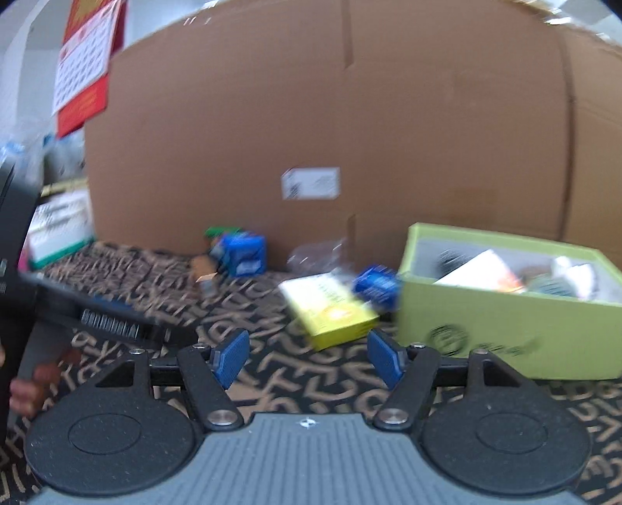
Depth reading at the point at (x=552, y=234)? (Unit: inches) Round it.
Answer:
~12 in
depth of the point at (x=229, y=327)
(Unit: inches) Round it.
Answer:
~12 in
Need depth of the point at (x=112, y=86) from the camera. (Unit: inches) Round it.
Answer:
~18 in
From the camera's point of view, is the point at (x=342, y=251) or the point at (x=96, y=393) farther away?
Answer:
The point at (x=342, y=251)
